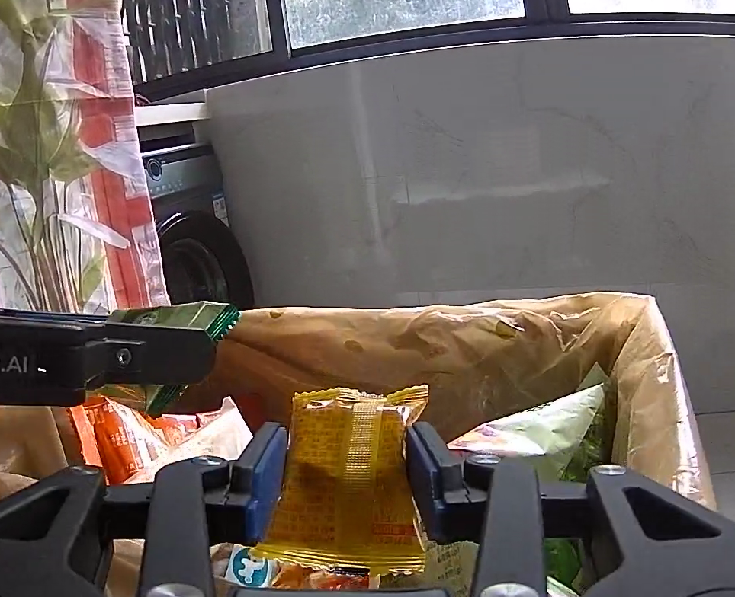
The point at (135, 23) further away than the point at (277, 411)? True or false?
true

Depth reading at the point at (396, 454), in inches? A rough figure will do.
5

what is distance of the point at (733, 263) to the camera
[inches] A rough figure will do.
47

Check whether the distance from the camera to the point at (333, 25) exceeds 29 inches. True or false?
true

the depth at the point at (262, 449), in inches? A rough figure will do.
4

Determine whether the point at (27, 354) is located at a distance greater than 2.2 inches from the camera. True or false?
true

